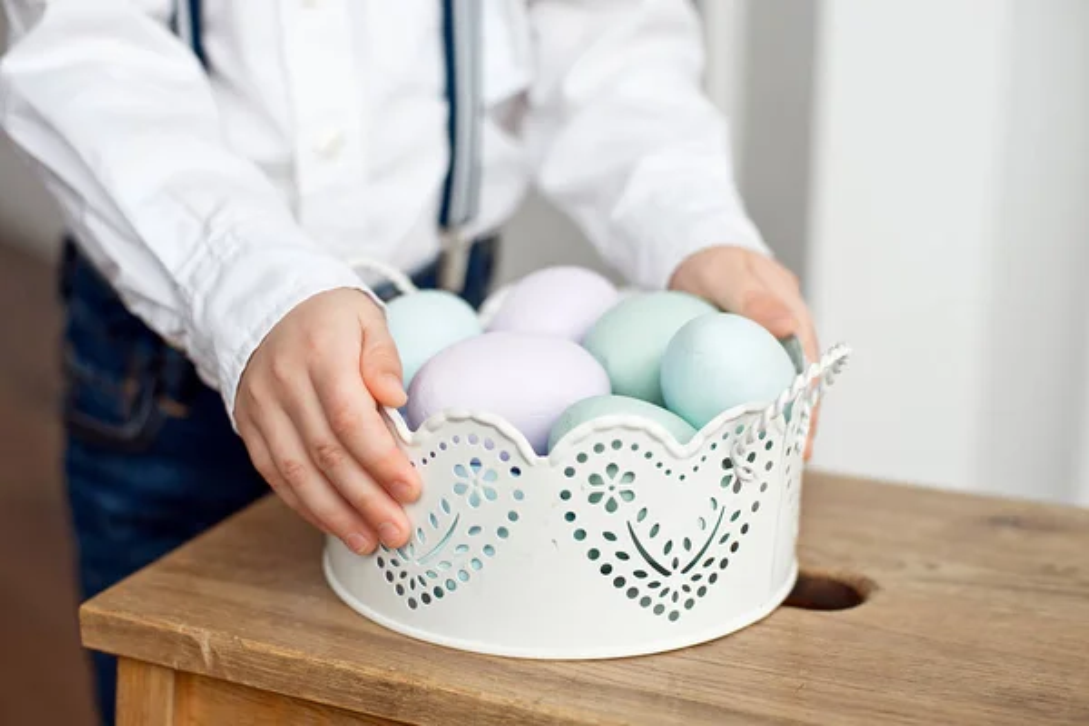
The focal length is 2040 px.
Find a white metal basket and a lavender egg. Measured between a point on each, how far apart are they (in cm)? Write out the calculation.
White metal basket: at (594, 532), depth ≈ 74.6 cm
Lavender egg: at (509, 382), depth ≈ 77.6 cm
Gap across the image ≈ 6.3 cm
Depth gap = 77.6 - 74.6 = 3.0 cm
Straight-line distance = √(gap across the image² + depth gap²) = √(6.3² + 3.0²) = 7.0 cm
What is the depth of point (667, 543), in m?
0.756
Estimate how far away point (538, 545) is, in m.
0.748
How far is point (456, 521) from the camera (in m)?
0.756
